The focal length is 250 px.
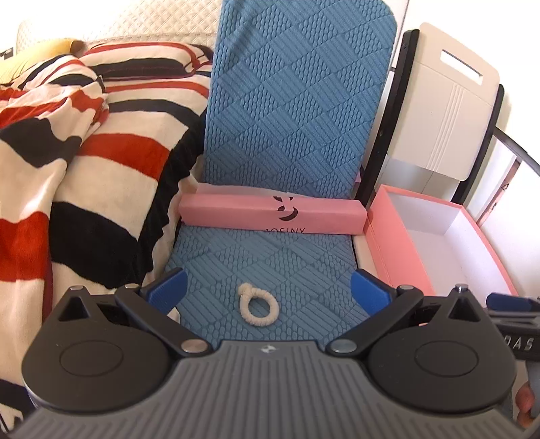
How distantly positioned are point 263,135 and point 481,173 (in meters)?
0.666

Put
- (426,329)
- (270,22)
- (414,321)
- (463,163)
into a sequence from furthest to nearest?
1. (463,163)
2. (270,22)
3. (414,321)
4. (426,329)

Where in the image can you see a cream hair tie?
(258, 308)

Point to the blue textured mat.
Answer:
(297, 122)

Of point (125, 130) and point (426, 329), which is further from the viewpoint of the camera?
point (125, 130)

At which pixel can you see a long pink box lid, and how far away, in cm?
[270,216], 54.4 cm

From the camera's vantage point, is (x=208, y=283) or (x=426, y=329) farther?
(x=208, y=283)

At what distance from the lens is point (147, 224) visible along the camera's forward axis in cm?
37.2

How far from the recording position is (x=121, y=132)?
430 millimetres

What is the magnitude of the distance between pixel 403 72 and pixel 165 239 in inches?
24.22

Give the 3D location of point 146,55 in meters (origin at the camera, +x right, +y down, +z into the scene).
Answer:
(-0.525, -0.690, 0.798)

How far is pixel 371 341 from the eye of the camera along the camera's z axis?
62 millimetres

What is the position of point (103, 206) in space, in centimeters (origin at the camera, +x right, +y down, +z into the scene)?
(-24.1, -1.6, 30.4)

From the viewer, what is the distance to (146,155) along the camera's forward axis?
0.417m

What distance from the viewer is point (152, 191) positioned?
0.392m

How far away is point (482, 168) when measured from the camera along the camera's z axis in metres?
0.545

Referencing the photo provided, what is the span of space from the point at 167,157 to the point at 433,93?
62.0cm

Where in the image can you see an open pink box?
[435, 247]

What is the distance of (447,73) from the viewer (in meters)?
0.411

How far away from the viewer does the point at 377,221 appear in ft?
1.829

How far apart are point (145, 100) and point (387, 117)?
63.5 centimetres
